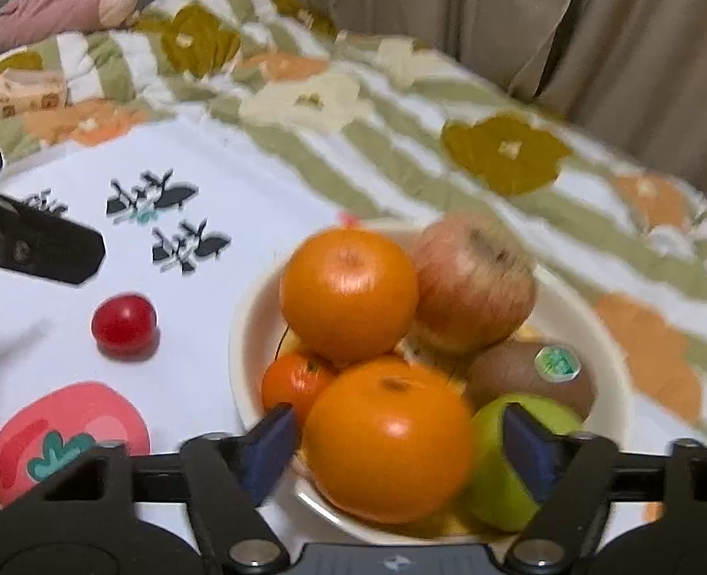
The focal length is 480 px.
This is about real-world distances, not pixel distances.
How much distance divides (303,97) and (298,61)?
19.2cm

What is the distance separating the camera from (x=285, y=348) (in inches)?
9.33

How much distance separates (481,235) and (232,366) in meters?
0.133

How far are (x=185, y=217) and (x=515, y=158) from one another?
2.190ft

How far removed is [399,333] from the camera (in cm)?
19.3

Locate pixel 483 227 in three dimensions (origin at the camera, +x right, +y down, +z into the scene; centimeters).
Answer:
(6.5, -3.1, 23.8)

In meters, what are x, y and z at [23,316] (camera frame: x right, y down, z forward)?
(-0.193, 0.016, 0.233)

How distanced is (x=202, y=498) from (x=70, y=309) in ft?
0.728

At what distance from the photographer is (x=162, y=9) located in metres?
1.060

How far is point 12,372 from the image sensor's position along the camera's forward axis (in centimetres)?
20.6

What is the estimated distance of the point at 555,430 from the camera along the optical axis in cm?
16.3

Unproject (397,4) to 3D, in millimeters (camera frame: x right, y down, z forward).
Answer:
(115, -849, 1269)

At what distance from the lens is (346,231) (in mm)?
204

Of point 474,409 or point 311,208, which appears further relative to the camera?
point 311,208

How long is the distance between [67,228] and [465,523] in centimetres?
18.0

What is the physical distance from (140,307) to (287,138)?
2.079 feet

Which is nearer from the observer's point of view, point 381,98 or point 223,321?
point 223,321

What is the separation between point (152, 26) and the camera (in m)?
0.981

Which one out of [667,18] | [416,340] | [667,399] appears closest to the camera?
[416,340]

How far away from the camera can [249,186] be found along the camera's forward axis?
0.360 meters

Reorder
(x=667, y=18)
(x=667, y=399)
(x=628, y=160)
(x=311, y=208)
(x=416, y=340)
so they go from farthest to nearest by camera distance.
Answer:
1. (x=628, y=160)
2. (x=667, y=18)
3. (x=667, y=399)
4. (x=311, y=208)
5. (x=416, y=340)

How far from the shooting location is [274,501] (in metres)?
0.187

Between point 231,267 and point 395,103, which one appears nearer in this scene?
point 231,267
